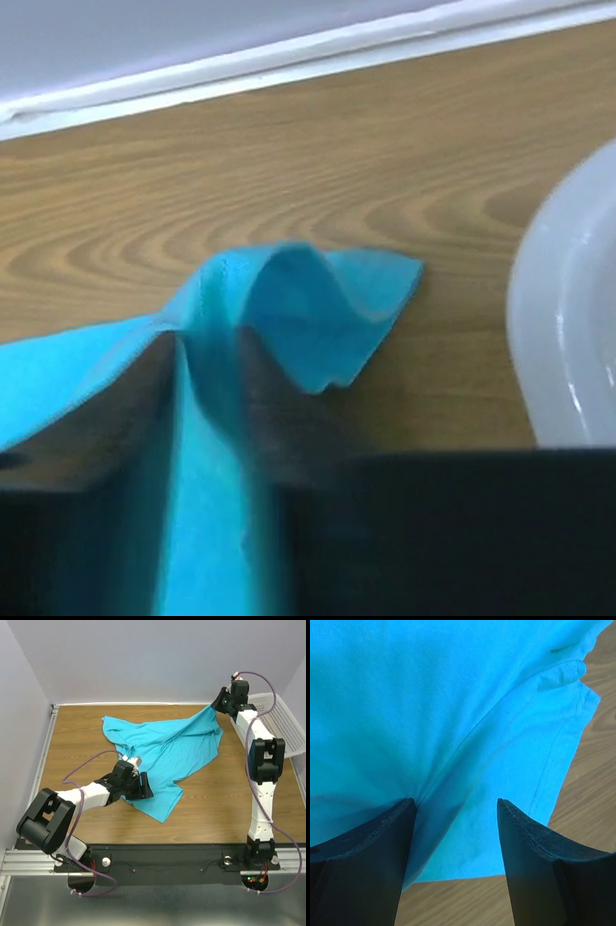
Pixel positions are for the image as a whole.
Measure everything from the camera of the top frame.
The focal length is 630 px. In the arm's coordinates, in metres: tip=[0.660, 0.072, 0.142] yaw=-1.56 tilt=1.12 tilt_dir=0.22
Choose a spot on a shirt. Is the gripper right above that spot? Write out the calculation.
Shirt: at (298, 300)
Spot straight below the gripper: (206, 345)
Offset right in the image: about 0.010 m
Offset up in the image: about 0.014 m
Image right, in the arm's axes = (cos(yaw), sin(yaw)) = (cos(-1.56), sin(-1.56)) = (0.011, -1.000)
Image up, in the arm's axes = (-sin(yaw), cos(yaw)) = (1.000, 0.011)
Move = offset right * image right + offset up * image up = 0.010 * (0.011, -1.000) + 0.014 * (1.000, 0.011) = (0.014, -0.010) m
Target = tip + move = (0.660, 0.072) + (0.014, -0.010) = (0.674, 0.062) m
Distance to move = sqrt(0.014^2 + (-0.010)^2) = 0.017 m
Lined up (within 0.02 m)? 0.017 < 0.02, so yes
